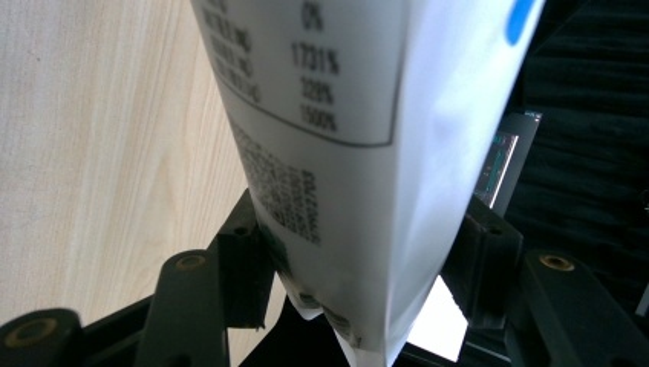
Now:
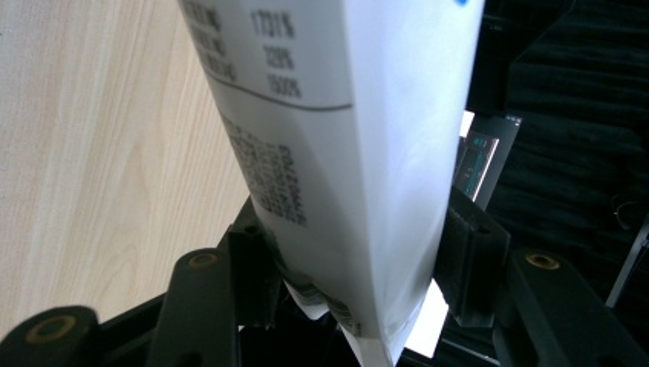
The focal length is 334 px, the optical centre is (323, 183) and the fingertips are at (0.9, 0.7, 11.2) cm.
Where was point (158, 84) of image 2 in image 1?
[183, 98]
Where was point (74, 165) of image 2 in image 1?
[106, 182]
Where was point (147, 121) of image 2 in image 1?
[173, 135]
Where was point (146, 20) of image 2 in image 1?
[170, 36]
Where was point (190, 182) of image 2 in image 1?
[214, 193]
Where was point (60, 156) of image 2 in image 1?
[94, 174]
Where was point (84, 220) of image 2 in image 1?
[117, 235]
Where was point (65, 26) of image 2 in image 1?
[96, 48]
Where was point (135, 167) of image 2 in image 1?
[163, 180]
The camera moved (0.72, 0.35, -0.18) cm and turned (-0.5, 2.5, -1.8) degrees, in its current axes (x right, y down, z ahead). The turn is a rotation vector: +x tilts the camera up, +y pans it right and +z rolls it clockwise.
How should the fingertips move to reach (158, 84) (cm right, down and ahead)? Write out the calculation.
Match in image 1: (183, 98)
Lens distortion: small
Corrected for the turn = (183, 98) rotated by (0.5, -2.5, 1.8) degrees = (168, 89)
Disparity in x = 168 − 158 = 10 px
Pixels from centre = 168 − 323 = -155 px
Depth = (focal length × move right − pixels from centre × move ahead) / disparity = (334 × 0.72 − (-155) × (-0.18)) / 10 = (240.48 − 27.9) / 10 = 212.58 / 10 = 21.3 cm
Right of the camera = (x − centre x) × depth / focal length = (158 − 323) × 21.3 / 334 = -10.5 cm
Down from the camera = (y − centre y) × depth / focal length = (84 − 183) × 21.3 / 334 = -6.3 cm
Offset = (right, down, depth) − fingertips = (-10.5, -6.3, 21.3) − (0.9, 0.7, 11.2) = (-11.4, -7.0, 10.1) cm
Between the fingers? no
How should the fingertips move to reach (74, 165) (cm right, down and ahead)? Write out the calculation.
Match in image 1: (106, 182)
Lens distortion: small
Corrected for the turn = (106, 182) rotated by (0.5, -2.5, 1.8) degrees = (85, 172)
Disparity in x = 85 − 74 = 11 px
Pixels from centre = 85 − 323 = -238 px
Depth = (focal length × move right − pixels from centre × move ahead) / disparity = (334 × 0.72 − (-238) × (-0.18)) / 11 = (240.48 − 42.84) / 11 = 197.64 / 11 = 18.0 cm
Right of the camera ≈ -13.6 cm
Down from the camera ≈ -0.9 cm
Offset = (right, down, depth) − fingertips = (-13.6, -0.9, 18.0) − (0.9, 0.7, 11.2) = (-14.5, -1.6, 6.8) cm
Between the fingers? no
